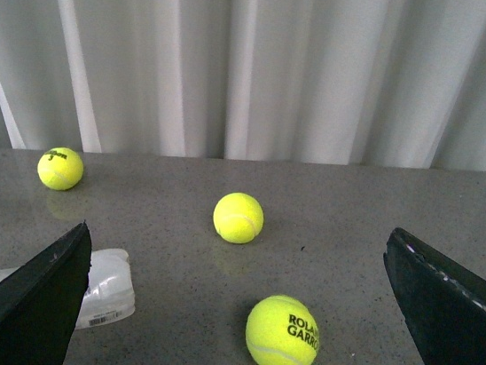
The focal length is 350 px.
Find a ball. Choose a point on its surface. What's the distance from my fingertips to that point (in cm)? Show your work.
Where the fingertips would meet: pixel (231, 235), depth ≈ 10.0 cm
Ball: pixel (283, 333), depth ≈ 30.4 cm
Forward = object depth - fingertip depth = 30.4 - 10.0 = 20.4 cm
Right of the fingertips ≈ 6.1 cm
Down from the fingertips ≈ 13.1 cm
Total distance = sqrt(forward^2 + right^2 + down^2) = sqrt(20.4^2 + 6.1^2 + 13.1^2) = 25.0 cm
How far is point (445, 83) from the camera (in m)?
0.589
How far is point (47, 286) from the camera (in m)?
0.078
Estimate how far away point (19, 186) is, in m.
0.591
